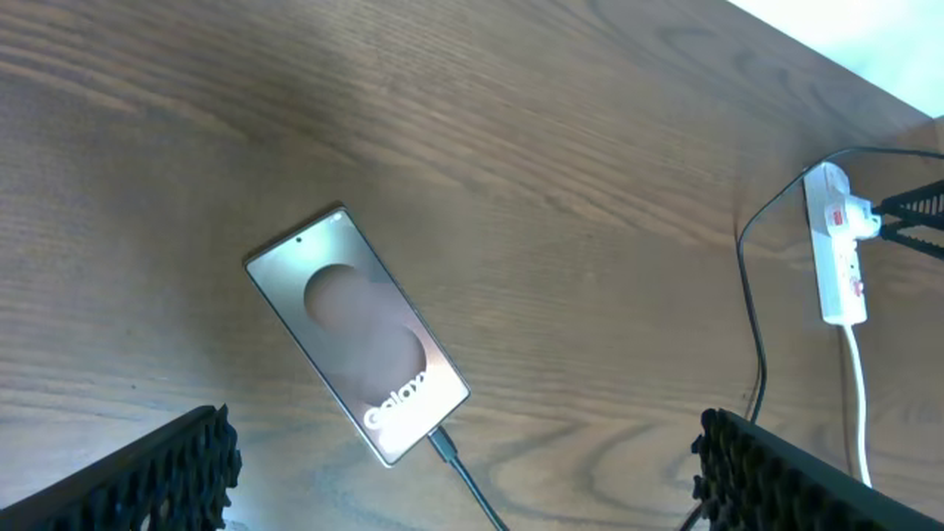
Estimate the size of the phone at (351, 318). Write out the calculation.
Real size ≈ 16.3 cm
Endpoints: (292, 233), (429, 431)
Size in the image = √((429 − 292)² + (431 − 233)²) = 241 px
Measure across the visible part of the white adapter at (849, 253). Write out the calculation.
Real size ≈ 20.2 cm
Endpoints: (836, 165), (859, 321)
Size in the image = √((859 − 836)² + (321 − 165)²) = 158 px
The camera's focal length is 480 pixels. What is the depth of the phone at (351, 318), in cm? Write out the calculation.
Distance from the camera = focal length × real size / size in the image = 480 × 16.3 / 241 = 32.5 cm
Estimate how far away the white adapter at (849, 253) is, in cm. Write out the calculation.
Distance from the camera = focal length × real size / size in the image = 480 × 20.2 / 158 = 61.4 cm
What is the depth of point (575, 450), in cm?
39.1
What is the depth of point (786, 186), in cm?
60.5
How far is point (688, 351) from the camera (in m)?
0.470
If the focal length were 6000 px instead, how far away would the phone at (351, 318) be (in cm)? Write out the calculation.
Distance from the camera = focal length × real size / size in the image = 6000 × 16.3 / 241 = 405.8 cm
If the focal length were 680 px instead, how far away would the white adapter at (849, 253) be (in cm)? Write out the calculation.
Distance from the camera = focal length × real size / size in the image = 680 × 20.2 / 158 = 86.9 cm
